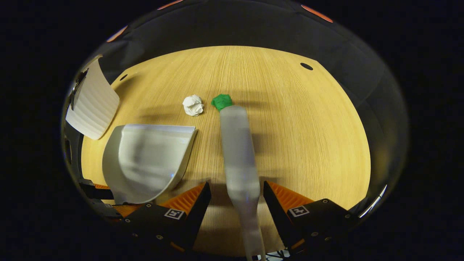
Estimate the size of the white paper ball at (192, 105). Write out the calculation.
Real size ≈ 3.3 cm
Endpoints: (183, 108), (202, 103)
Size in the image = √((202 - 183)² + (108 - 103)²) = 20 px
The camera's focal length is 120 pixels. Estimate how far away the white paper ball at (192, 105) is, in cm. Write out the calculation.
Distance from the camera = focal length × real size / size in the image = 120 × 3.3 / 20 = 19.8 cm
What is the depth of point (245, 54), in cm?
30.5
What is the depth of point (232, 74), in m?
0.248
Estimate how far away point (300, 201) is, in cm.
8.2
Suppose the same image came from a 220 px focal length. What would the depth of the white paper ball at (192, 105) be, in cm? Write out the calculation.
Distance from the camera = focal length × real size / size in the image = 220 × 3.3 / 20 = 36.3 cm
